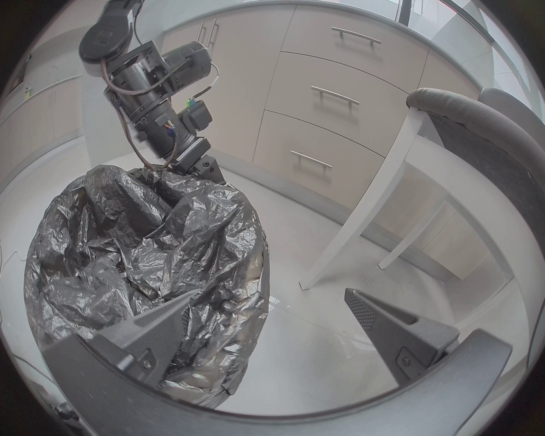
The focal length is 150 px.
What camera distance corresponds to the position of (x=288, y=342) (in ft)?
0.820

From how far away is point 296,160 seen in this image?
0.521 metres

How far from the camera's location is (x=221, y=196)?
0.112 metres

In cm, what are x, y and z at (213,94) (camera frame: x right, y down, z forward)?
(-25.6, -53.4, 49.2)

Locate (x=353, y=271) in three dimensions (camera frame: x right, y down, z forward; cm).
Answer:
(27.3, 17.9, 44.4)

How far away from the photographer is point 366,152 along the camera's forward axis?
0.405 metres

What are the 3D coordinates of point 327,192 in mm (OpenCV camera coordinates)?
(210, -98, 535)

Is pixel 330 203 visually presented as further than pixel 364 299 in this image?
Yes

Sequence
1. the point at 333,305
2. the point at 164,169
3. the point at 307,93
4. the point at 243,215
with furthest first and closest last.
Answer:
1. the point at 307,93
2. the point at 333,305
3. the point at 164,169
4. the point at 243,215

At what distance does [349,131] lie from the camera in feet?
1.296

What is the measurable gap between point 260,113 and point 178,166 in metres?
0.471

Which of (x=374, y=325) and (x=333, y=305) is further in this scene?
(x=333, y=305)

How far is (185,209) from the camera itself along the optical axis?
11.4 cm

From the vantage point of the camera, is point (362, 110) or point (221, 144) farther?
point (221, 144)

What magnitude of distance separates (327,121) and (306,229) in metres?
0.384

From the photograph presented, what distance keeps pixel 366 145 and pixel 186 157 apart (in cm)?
49.9

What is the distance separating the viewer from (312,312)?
12.35 inches

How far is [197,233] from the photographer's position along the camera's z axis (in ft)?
0.308

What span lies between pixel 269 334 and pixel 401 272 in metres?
0.623

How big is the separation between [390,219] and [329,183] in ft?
0.917

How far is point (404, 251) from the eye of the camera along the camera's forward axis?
1.793 feet

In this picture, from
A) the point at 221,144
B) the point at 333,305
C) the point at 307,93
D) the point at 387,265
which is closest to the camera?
the point at 333,305

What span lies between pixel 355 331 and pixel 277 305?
0.726ft
